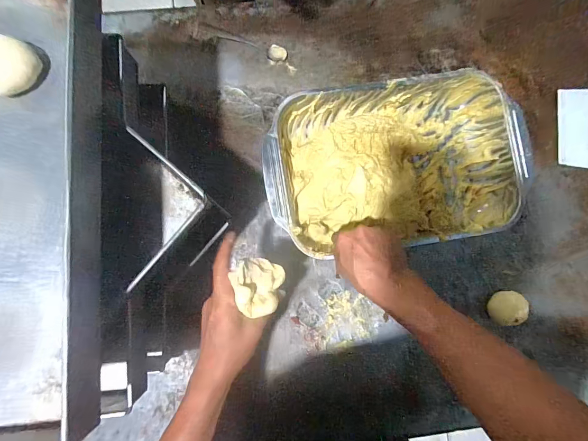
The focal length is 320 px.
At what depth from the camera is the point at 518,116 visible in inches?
20.70

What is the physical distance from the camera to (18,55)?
0.301 meters

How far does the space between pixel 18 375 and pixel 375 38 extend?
688 millimetres

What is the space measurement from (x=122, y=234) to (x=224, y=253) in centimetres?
11.3

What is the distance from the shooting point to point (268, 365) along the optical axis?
54.6 centimetres

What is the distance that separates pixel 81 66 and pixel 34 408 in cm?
32.2

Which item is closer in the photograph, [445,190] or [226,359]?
[226,359]

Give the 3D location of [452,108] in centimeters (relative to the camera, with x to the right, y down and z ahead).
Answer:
(29.4, -20.8, 59.0)

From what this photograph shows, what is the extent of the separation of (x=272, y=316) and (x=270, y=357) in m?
0.069

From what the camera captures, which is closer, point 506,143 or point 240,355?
point 240,355

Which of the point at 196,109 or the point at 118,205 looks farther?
the point at 196,109

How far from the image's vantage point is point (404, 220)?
0.536m

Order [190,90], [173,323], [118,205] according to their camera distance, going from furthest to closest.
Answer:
[190,90] → [173,323] → [118,205]

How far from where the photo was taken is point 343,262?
1.376 feet

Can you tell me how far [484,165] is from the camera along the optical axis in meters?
0.569

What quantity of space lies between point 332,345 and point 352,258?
0.221 metres

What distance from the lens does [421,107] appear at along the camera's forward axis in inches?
22.89

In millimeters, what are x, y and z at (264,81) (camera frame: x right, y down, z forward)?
(-53, -250, 574)

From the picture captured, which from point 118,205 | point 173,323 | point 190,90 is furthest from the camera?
point 190,90

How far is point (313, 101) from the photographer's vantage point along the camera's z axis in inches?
20.40

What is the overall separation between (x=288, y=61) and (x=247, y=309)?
17.39 inches

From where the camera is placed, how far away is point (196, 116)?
21.47 inches

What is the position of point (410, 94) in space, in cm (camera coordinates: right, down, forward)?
(19.8, -21.5, 54.6)
